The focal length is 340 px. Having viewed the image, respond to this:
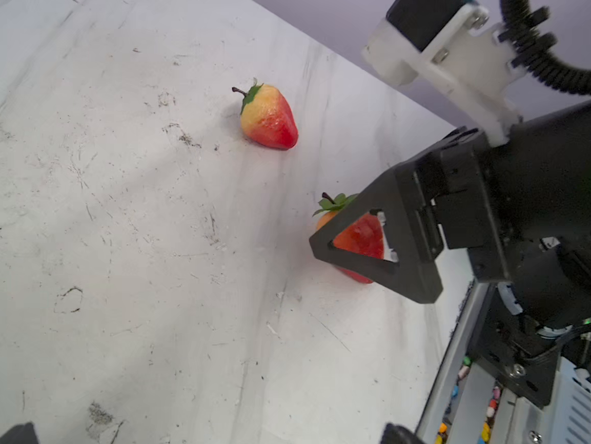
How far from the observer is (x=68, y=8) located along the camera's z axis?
0.453 m

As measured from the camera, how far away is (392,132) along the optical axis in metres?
0.542

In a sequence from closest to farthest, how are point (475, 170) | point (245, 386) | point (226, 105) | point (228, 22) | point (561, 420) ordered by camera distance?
point (475, 170) < point (245, 386) < point (561, 420) < point (226, 105) < point (228, 22)

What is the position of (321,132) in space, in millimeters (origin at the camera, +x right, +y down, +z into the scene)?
(27, -108, 483)

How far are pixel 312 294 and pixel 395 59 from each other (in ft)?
0.620

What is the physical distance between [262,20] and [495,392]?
0.580 metres

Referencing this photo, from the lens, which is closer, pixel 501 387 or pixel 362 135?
pixel 501 387

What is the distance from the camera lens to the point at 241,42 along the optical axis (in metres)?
0.551

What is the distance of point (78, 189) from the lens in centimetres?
29.7

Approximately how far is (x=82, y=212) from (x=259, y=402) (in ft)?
0.718

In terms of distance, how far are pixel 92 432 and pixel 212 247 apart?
0.560 feet

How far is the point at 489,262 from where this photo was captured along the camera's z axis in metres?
0.194

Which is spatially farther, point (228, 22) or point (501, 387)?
point (228, 22)

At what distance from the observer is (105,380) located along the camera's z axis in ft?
0.717

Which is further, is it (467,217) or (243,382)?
(243,382)

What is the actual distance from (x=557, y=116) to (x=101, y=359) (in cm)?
29.5

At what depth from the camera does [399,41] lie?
0.705 feet

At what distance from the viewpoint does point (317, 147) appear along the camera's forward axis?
46.3cm

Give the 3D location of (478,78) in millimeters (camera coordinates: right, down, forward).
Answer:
(89, -67, 211)

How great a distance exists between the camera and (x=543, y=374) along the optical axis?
367 mm

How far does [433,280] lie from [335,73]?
458 mm

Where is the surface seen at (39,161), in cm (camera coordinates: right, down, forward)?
(-25.0, -5.7, 29.7)

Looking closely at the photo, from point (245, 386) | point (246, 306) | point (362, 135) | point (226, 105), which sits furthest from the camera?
point (362, 135)
